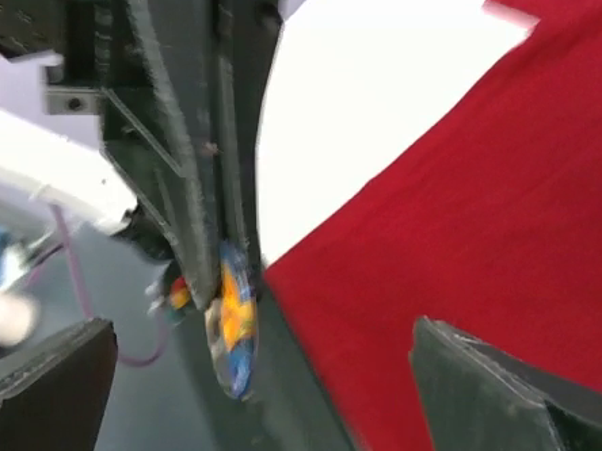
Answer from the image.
<question>camera to the brooch near column 236, row 318 distance pls
Use inches. A rough figure will do. Reply in plain English.</question>
<answer>From where the picture was taken, the brooch near column 236, row 318 is about 5 inches away.</answer>
<question>Is the distance from the camera to the surface at column 361, row 157 greater than the distance to the shirt near column 511, row 161? Reply YES or NO.</question>
<answer>YES</answer>
<question>Can you tell how far the surface at column 232, row 379 is from the camera? Use inches. A rough figure will do. Reply in plain English.</question>
<answer>The surface at column 232, row 379 sits 6 inches from the camera.</answer>
<question>Depth check: which is nearer the camera, the surface at column 575, row 389 or the surface at column 259, row 427? Reply in plain English.</question>
<answer>Of the two, the surface at column 575, row 389 and the surface at column 259, row 427, the one nearest the camera is the surface at column 575, row 389.</answer>
